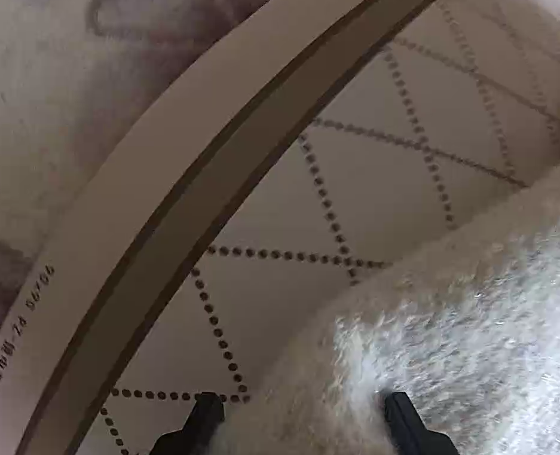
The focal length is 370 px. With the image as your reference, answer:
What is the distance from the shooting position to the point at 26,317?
0.110 metres

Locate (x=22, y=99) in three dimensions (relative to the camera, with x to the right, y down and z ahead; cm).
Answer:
(-10.5, -5.9, 11.8)

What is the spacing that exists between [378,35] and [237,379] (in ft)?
0.510

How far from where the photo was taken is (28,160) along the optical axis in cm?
11.6

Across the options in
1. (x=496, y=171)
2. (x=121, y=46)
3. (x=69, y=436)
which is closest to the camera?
(x=69, y=436)

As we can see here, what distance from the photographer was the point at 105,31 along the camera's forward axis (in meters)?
0.127

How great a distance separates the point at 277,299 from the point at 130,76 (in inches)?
4.06

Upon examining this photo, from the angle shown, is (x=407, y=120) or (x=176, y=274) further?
(x=407, y=120)

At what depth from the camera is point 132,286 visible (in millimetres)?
118

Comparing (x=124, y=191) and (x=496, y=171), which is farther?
(x=496, y=171)

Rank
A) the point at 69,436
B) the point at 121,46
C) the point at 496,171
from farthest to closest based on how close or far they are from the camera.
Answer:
the point at 496,171, the point at 121,46, the point at 69,436

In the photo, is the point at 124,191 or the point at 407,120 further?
the point at 407,120

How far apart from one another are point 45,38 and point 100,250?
10.3 cm

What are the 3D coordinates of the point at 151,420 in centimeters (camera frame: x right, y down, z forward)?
(-4.7, 6.6, 11.2)

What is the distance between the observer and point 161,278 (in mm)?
119

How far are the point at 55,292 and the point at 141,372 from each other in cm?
4.3

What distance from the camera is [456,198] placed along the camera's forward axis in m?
0.145

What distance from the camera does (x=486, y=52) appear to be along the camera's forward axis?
0.524 feet

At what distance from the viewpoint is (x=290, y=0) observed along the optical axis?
0.142 m

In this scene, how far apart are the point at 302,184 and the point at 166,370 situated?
8.1cm

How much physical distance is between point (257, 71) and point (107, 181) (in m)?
0.069

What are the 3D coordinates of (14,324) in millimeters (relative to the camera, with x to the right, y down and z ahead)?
(-101, 30, 108)

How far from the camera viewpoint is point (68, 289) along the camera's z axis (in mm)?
114
